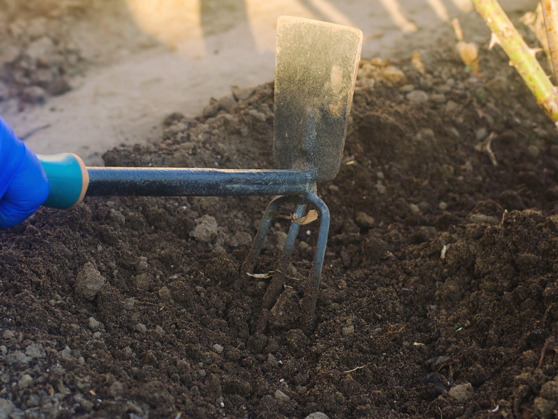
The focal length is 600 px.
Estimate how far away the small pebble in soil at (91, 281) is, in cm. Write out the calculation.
Opposite edges: (97, 269), (78, 297)
Real size: about 9.6 cm
Apparent size = sqrt((97 - 78)^2 + (297 - 269)^2) = 34 px
Depth = focal length * real size / apparent size = 600 * 9.6 / 34 = 169.4 cm
